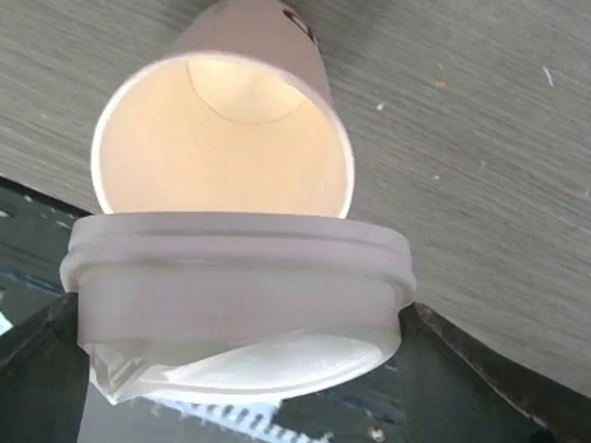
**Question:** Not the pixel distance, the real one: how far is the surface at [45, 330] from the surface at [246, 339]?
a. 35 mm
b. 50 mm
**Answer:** a. 35 mm

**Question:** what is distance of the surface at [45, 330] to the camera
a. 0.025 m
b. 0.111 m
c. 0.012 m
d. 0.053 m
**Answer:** b. 0.111 m

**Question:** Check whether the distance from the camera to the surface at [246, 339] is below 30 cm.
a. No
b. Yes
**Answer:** b. Yes

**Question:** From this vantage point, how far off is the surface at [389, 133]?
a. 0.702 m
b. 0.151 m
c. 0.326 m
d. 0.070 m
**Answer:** c. 0.326 m

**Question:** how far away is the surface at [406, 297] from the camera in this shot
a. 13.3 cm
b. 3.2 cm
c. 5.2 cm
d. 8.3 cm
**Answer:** a. 13.3 cm

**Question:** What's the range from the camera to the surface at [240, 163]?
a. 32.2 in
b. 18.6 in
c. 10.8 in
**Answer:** c. 10.8 in

